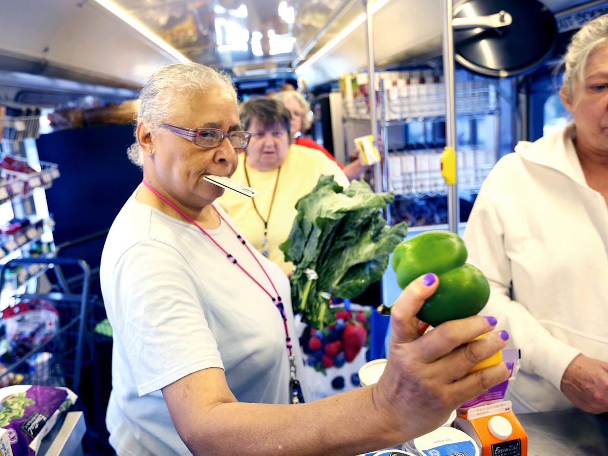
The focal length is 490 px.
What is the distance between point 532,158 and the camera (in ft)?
5.45

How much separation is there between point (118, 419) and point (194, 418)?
0.66m

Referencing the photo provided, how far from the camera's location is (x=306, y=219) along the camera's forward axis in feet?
6.20

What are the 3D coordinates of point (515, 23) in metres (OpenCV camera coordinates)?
(0.90, -0.87, 2.09)

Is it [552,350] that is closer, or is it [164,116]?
[164,116]

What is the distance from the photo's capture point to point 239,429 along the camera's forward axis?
0.85m

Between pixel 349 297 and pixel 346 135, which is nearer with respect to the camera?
pixel 349 297

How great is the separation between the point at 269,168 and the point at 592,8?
71.9 inches

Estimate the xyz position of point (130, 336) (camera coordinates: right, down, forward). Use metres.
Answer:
(-0.37, 0.23, 1.04)

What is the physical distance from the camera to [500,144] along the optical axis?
4.01 metres

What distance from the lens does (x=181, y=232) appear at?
1.30 metres

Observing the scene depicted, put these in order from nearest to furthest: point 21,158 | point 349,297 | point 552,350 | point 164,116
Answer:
point 164,116 → point 552,350 → point 349,297 → point 21,158

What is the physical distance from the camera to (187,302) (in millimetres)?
1061

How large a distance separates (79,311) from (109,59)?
71.8 inches

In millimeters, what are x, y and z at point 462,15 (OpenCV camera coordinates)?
(680, -911, 2108)

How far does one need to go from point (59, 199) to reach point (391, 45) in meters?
2.89

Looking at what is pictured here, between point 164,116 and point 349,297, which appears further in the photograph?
point 349,297

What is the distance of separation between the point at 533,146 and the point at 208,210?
114 cm

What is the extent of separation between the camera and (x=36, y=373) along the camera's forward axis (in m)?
2.74

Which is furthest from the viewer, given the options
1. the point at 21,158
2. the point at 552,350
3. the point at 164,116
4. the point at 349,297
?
the point at 21,158

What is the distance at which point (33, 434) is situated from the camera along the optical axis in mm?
1242

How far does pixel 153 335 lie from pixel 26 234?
2707 millimetres

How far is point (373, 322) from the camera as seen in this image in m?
2.53
